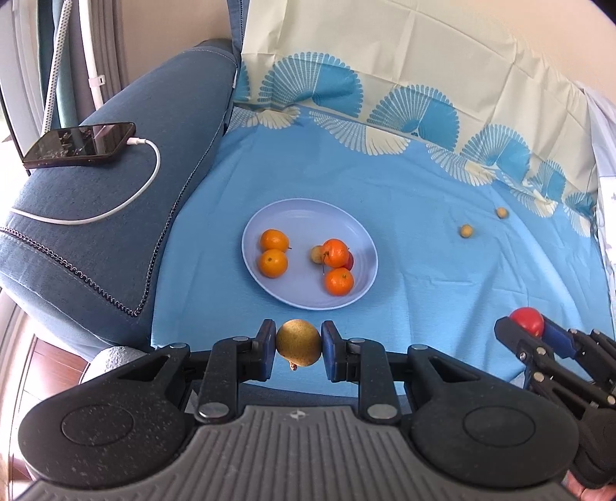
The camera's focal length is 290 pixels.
### How far into the scene is the phone screen near <81, 143>, counting from the camera?
roughly 0.244m

### Compare the depth of point <396, 76> and the blue cloth near <424, 278>; which is closer to the camera?
the blue cloth near <424, 278>

### How far from the camera would you say point <121, 126> is?
roughly 0.269m

### Tell me the distance from the viewpoint to point <426, 279>.
roughly 0.426m

### Less than 0.2m between the lens and point <508, 297>?
no

### Give me the range from the camera to point <69, 358>.
roughly 0.705m

